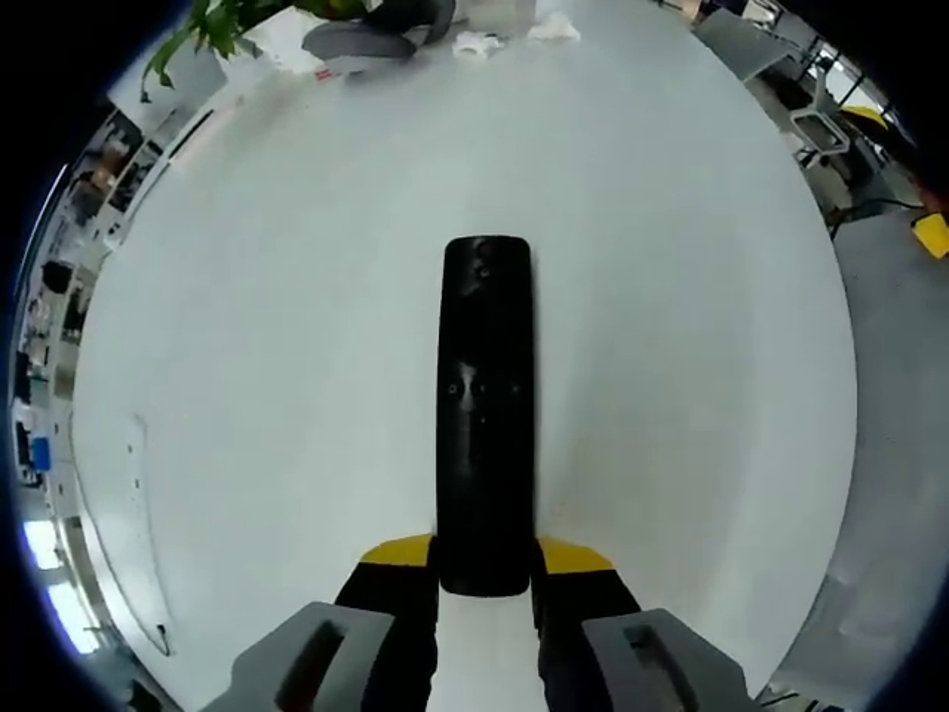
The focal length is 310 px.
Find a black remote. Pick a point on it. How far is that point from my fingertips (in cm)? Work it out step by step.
Where the fingertips would meet: at (484, 502), depth ≈ 12.4 cm
Black remote: at (485, 333), depth ≈ 11.3 cm
Forward = object depth − fingertip depth = 11.3 − 12.4 = -1.1 cm
Right of the fingertips ≈ 0.1 cm
Down from the fingertips ≈ -6.8 cm
Straight-line distance = √(forward² + right² + down²) = √((-1.1)² + 0.1² + (-6.8)²) = 6.9 cm
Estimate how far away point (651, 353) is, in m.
0.129
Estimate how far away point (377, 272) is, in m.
0.140
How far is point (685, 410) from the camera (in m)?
0.125
